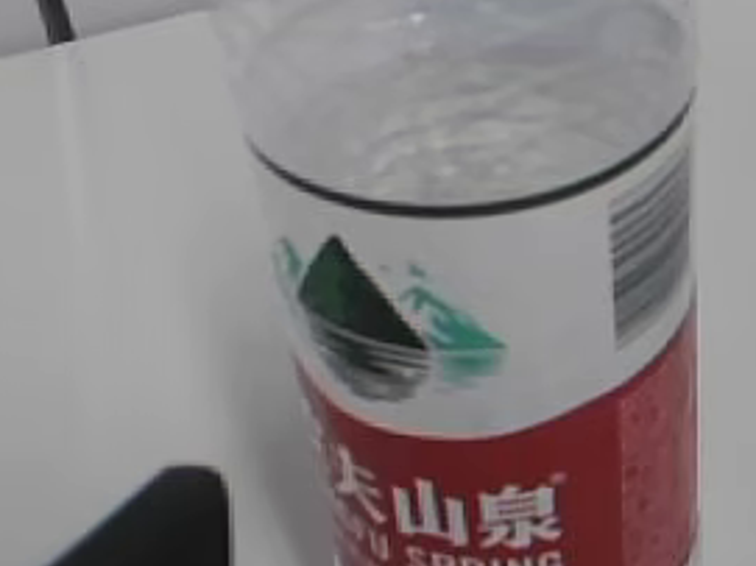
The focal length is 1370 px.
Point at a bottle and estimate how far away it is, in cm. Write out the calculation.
Position in the image: (456, 18)
Edges: (256, 165), (688, 162)
Span in pixels = √((688 - 256)² + (165 - 162)²) = 432 px
Actual span ≈ 5.3 cm
Depth = focal length × actual span / span in pixels = 1370 × 5.3 / 432 = 16.8 cm
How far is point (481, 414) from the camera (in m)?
0.17
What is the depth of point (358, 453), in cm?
18.5
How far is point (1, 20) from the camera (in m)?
0.44
